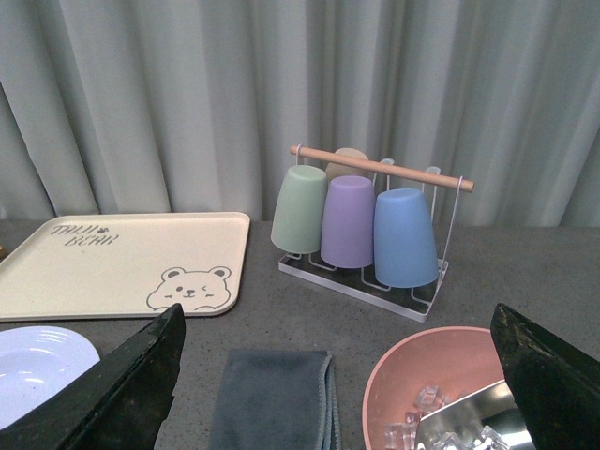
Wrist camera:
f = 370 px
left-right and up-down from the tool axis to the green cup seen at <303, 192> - Left by 0.2 in, down by 5.2 in.
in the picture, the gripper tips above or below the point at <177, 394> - Above.
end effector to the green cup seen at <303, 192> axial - 14.5 in.
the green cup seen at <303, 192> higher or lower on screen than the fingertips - Higher.
